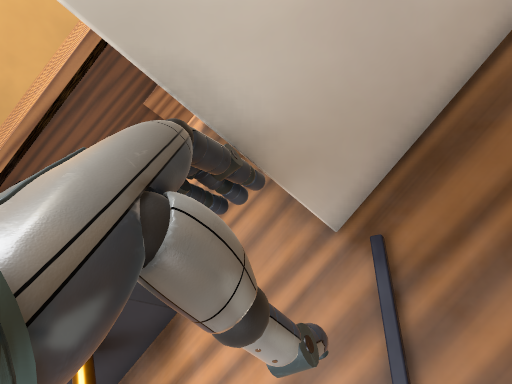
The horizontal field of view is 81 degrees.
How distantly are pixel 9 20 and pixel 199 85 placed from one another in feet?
9.933

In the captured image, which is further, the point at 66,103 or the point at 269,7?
the point at 66,103

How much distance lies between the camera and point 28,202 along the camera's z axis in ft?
0.203

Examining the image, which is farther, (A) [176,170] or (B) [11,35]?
(B) [11,35]

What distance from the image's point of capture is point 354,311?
0.907 ft

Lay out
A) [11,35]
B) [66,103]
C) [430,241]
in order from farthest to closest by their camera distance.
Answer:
[11,35] > [66,103] > [430,241]

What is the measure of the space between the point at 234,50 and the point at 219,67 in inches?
0.51

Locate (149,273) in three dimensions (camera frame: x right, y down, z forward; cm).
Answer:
(-2.9, 2.2, 8.0)

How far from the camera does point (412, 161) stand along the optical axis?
30.6cm

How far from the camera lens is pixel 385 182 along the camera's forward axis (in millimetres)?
314

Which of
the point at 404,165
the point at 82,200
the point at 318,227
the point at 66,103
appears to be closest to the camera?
the point at 82,200

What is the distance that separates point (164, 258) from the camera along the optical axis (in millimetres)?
79

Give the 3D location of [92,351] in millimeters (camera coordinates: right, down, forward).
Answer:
(-35, 34, 63)

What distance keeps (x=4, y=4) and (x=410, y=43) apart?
305.3cm

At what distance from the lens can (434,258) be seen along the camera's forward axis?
25.6 centimetres

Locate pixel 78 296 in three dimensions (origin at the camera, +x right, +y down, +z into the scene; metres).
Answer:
(-0.033, 0.020, 0.056)

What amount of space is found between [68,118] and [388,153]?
1508 mm

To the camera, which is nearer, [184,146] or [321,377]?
[184,146]

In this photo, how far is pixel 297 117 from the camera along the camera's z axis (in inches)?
8.60

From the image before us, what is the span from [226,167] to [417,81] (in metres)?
0.212

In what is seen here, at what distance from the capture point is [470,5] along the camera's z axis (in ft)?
0.834

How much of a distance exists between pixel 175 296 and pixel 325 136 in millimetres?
192

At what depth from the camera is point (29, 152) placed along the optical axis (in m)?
1.370
